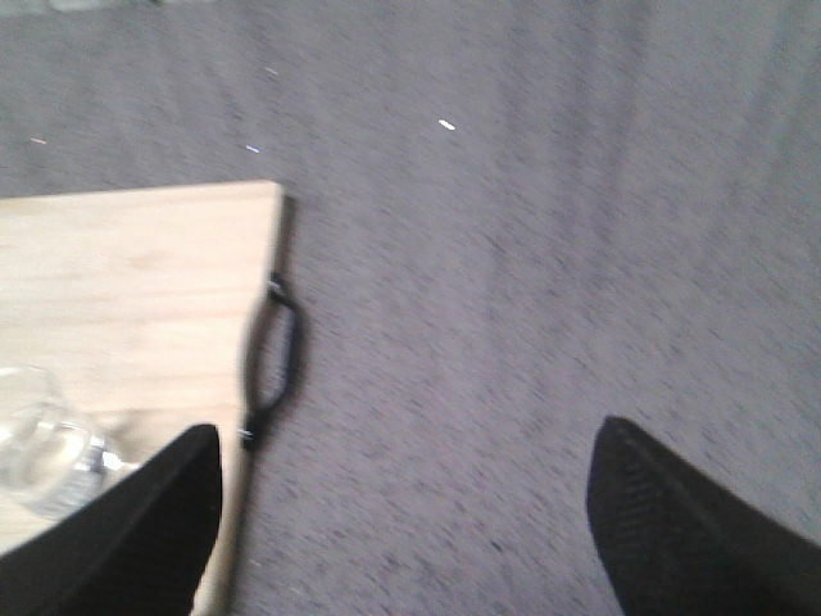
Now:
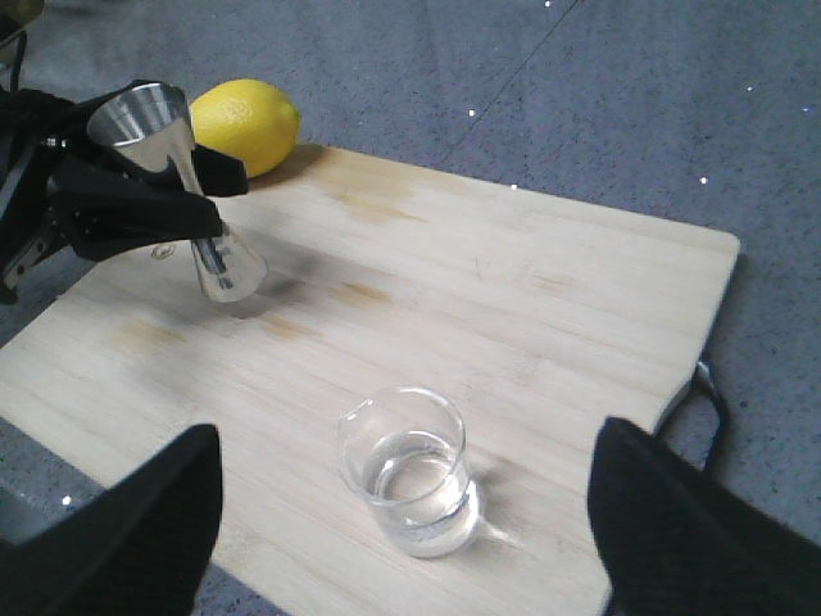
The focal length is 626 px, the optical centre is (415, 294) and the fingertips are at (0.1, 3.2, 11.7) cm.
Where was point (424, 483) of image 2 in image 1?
[60, 457]
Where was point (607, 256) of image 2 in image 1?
[182, 224]
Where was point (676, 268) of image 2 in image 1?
[238, 218]
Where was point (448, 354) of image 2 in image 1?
[62, 349]
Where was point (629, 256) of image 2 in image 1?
[200, 219]
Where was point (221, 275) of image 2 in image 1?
out of view
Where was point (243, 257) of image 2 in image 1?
out of view
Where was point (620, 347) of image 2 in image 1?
[208, 290]
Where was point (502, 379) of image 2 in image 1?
[115, 351]
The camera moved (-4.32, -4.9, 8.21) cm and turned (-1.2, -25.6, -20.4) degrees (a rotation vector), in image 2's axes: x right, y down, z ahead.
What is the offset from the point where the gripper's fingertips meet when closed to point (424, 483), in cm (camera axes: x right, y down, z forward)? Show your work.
Same point in image 1: (60, 457)
Lens distortion: small
With the camera's turn undone = (60, 457) rotated by (1.2, 25.6, 20.4) degrees = (341, 352)
Shift in y = 352 - 483 = -131 px
Pixels from centre = 352 - 294 = 58 px
Depth = (focal length × move down - pixels from centre × move ahead) / shift = (626 × (-4.9) - 58 × 8.21) / (-131) = (-3067.4 - 476.18) / (-131) = -3543.58 / (-131) = 27.1 cm
Right of the camera = (x - centre x) × depth / focal length = (424 - 415) × 27.1 / 626 = 0.4 cm
Down from the camera = (y - centre y) × depth / focal length = (483 - 294) × 27.1 / 626 = 8.2 cm
From the fingertips = (right, down, depth) - fingertips = (0.4, 8.2, 27.1) - (0.1, 3.2, 11.7) = (0.3, 5.0, 15.4) cm
Would closing now pinch that exact spot? no
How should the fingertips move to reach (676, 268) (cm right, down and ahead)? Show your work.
Same point in image 1: (238, 218)
Lens distortion: small
With the camera's turn undone = (238, 218) rotated by (1.2, 25.6, 20.4) degrees = (557, 199)
Shift in x = 557 - 676 = -119 px
Pixels from centre = 557 - 415 = 142 px
Depth = (focal length × move right - pixels from centre × move ahead) / shift = (626 × (-4.32) - 142 × 8.21) / (-119) = (-2704.32 - 1165.82) / (-119) = -3870.14 / (-119) = 32.5 cm
Right of the camera ≈ 13.4 cm
Down from the camera ≈ -1.3 cm
From the fingertips = (right, down, depth) - fingertips = (13.4, -1.3, 32.5) - (0.1, 3.2, 11.7) = (13.3, -4.5, 20.8) cm
Would closing now pinch that exact spot? no
